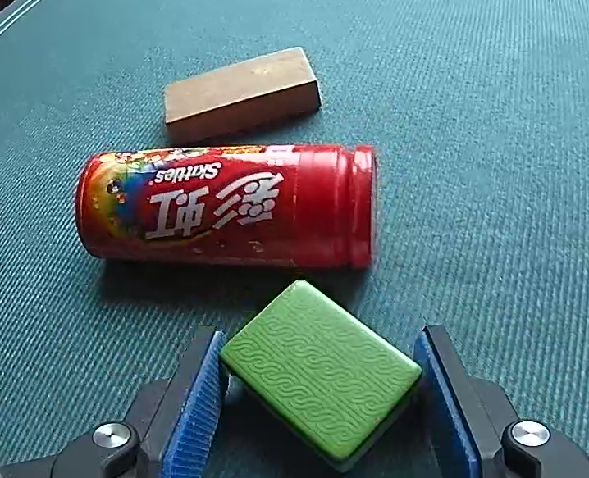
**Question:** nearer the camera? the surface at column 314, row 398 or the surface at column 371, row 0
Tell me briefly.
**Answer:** Looks like the surface at column 314, row 398.

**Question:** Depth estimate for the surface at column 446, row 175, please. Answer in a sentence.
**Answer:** I'd estimate 6.4 inches.

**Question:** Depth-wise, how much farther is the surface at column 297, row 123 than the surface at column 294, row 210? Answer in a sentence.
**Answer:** The surface at column 297, row 123 is 2.3 inches farther back.

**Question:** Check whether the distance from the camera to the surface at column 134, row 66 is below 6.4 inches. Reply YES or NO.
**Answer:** NO

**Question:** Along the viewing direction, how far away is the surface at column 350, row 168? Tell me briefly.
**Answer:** Approximately 5.2 inches.

